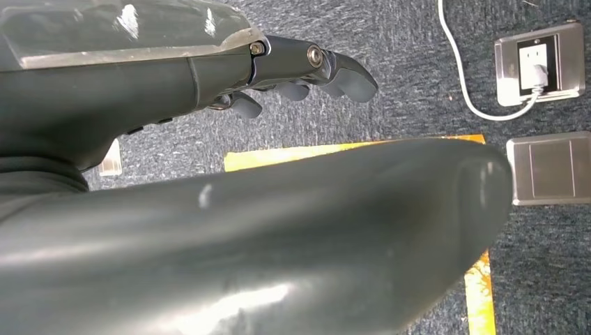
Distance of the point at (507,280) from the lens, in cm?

Approx. 54.3cm.

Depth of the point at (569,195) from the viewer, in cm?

Approx. 48.7cm.

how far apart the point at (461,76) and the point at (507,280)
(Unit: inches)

Approx. 15.0in.

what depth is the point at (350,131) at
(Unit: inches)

Approx. 24.6in.

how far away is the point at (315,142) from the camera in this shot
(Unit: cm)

Approx. 65.9cm.

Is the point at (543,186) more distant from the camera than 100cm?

Nope.

